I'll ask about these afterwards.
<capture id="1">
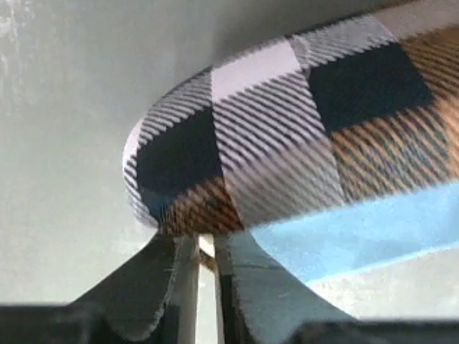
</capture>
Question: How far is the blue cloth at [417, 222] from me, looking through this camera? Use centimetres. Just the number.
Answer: 16.0

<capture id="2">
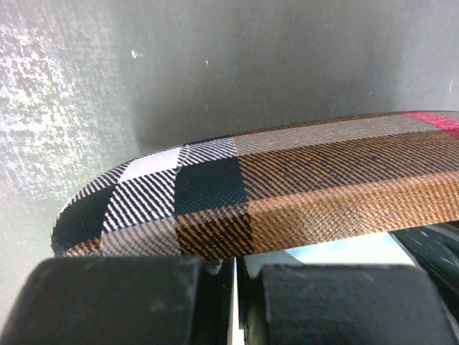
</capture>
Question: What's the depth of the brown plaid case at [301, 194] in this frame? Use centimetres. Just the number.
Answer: 6.5

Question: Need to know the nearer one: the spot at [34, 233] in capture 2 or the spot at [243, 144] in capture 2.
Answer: spot at [243, 144] in capture 2

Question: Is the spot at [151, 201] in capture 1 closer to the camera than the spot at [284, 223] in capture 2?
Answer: no

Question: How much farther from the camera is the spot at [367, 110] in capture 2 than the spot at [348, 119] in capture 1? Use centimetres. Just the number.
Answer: 5.0

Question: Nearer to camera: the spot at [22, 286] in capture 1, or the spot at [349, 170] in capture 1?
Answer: spot at [349, 170] in capture 1

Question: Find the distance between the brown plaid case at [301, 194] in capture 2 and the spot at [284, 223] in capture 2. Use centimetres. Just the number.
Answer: 0.8

